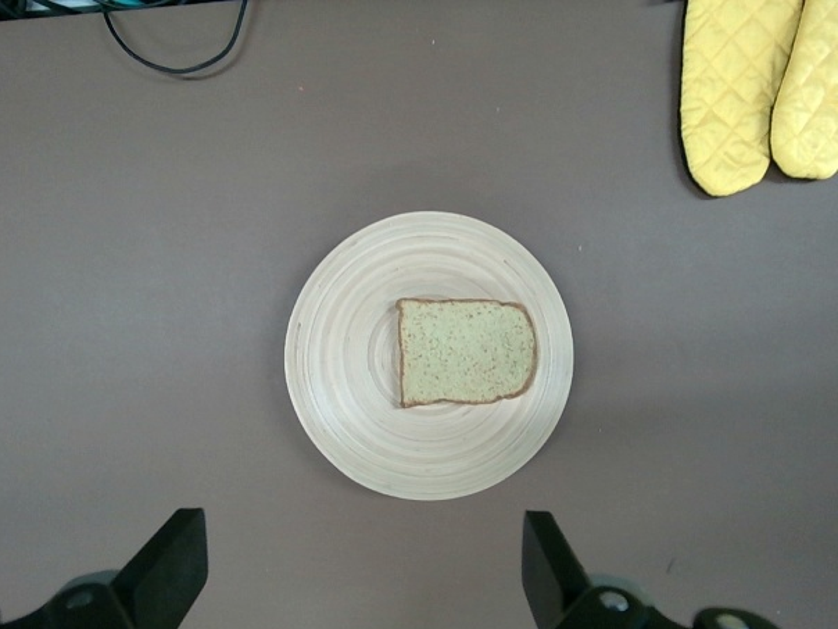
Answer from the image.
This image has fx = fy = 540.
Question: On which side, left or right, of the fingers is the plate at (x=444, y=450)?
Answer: Right.

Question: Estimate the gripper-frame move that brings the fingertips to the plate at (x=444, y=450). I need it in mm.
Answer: Right 61 millimetres / down 98 millimetres / forward 424 millimetres.

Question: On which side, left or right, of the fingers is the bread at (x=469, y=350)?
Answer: Right.

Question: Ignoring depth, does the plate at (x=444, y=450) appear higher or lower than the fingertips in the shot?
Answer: Higher.

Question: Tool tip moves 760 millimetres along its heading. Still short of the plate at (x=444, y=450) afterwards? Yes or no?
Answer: No.

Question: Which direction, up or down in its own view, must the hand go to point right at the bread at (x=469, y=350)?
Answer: Up.

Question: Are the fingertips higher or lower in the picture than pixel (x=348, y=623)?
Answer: Higher.

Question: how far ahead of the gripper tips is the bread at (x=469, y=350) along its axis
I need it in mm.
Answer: ~414 millimetres.

